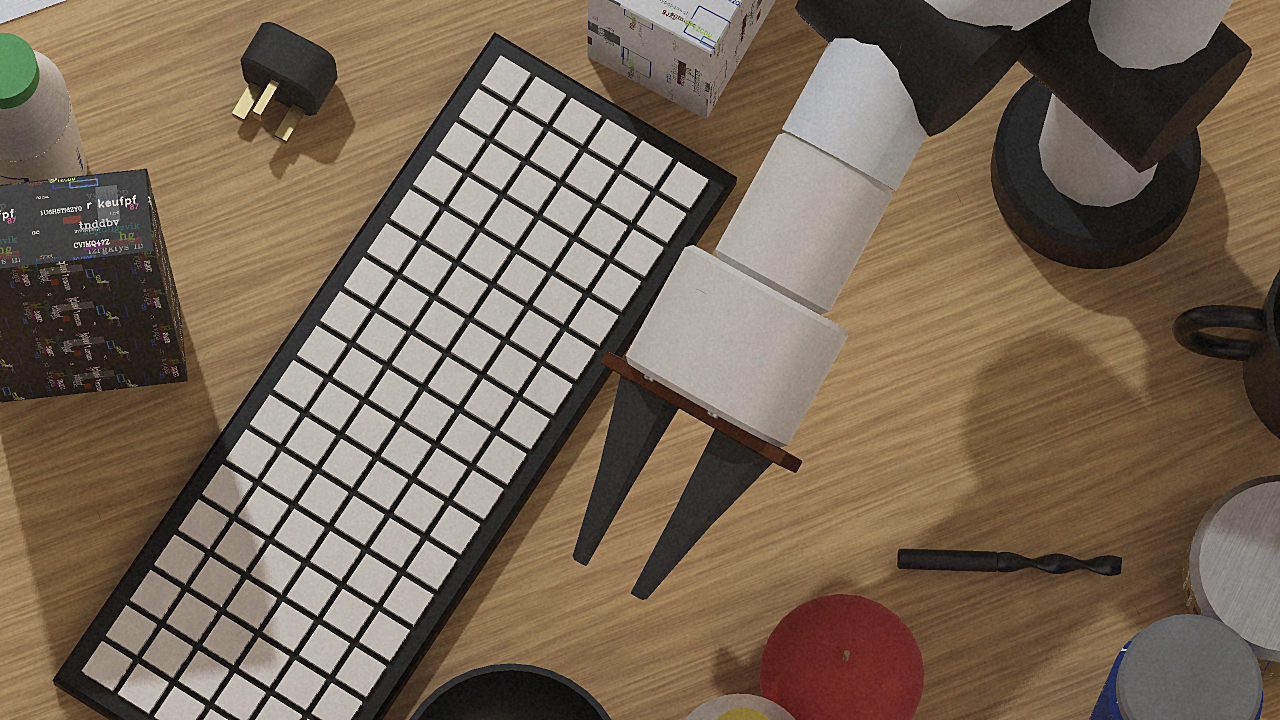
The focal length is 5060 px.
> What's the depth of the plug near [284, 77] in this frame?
Around 2.27m.
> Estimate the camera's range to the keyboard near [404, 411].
Around 2.25m.
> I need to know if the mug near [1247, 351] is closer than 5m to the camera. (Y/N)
Y.
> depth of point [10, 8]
Around 3.20m.
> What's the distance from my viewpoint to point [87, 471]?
Around 2.25m.
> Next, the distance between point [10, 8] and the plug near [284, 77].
Around 0.97m.
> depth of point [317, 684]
Around 2.21m.
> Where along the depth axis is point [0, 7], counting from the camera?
Around 3.20m.
